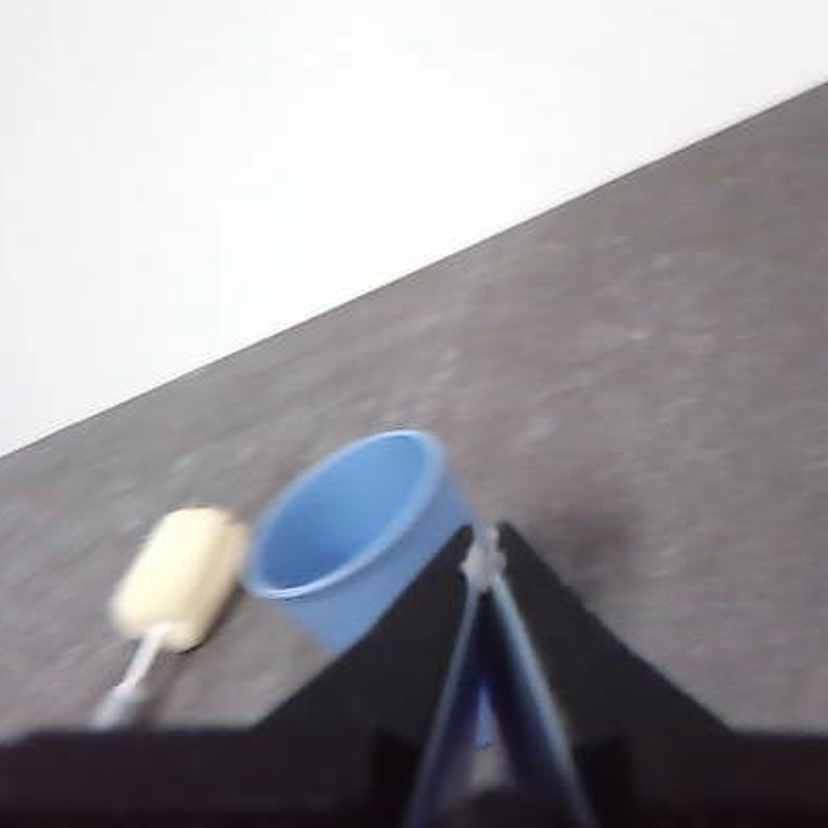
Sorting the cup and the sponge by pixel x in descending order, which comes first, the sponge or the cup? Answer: The cup
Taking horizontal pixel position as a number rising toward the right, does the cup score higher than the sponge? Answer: Yes
